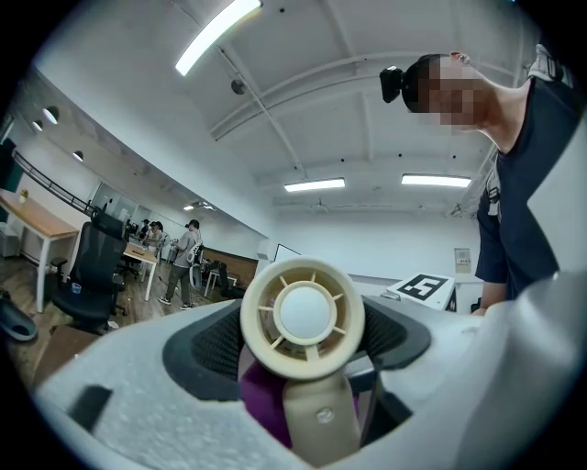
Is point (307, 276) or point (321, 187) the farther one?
point (321, 187)

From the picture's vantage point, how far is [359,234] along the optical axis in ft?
10.77

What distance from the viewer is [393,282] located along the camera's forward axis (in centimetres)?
265.2

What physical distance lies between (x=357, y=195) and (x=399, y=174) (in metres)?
1.09

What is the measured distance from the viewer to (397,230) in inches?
113.53

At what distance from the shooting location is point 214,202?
2.60 m

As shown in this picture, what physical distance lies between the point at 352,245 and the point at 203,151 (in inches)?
154.97

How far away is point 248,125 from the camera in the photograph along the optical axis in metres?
2.08

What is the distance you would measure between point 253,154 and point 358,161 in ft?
7.50

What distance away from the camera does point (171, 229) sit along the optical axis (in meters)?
4.34

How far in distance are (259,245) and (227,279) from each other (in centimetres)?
146.1

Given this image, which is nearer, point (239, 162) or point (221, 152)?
point (221, 152)

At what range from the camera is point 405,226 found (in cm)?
281.6

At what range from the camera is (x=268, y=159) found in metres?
2.94

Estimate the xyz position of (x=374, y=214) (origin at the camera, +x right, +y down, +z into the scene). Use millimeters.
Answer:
(1950, -464, 3268)

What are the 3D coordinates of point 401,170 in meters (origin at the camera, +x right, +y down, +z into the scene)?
(1.961, -1.186, 2.157)

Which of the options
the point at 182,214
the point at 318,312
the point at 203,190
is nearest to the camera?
the point at 318,312
